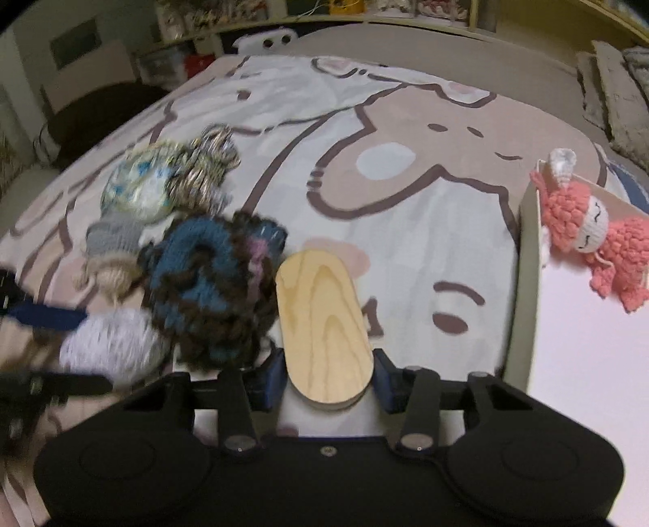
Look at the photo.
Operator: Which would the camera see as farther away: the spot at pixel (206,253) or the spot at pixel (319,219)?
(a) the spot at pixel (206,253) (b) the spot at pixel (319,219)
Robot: b
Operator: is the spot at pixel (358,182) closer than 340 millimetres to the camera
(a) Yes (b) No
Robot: a
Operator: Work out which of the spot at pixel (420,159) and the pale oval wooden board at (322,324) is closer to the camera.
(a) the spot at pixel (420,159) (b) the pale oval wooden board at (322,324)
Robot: b
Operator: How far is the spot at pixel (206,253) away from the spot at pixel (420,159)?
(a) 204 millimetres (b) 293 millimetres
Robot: a
